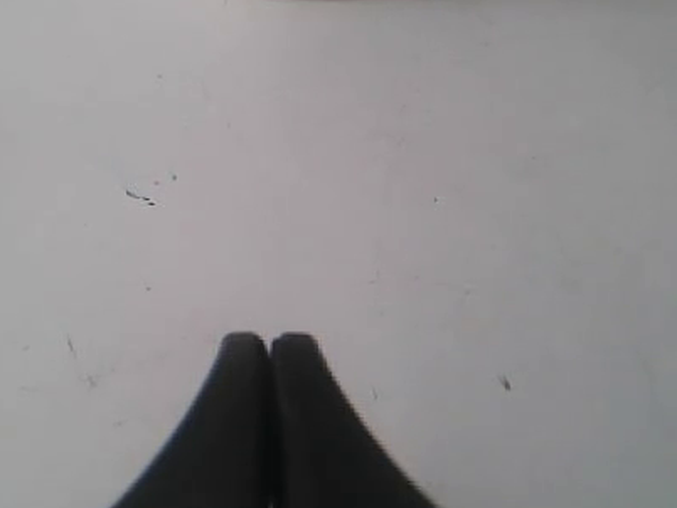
- nearest to cam (pixel 342,412|pixel 91,189): pixel 342,412
- depth at pixel 64,438: 24.8 cm
- farthest of pixel 634,130 and pixel 256,364: pixel 634,130
- lens-to-pixel 583,391 distance: 26.8 cm
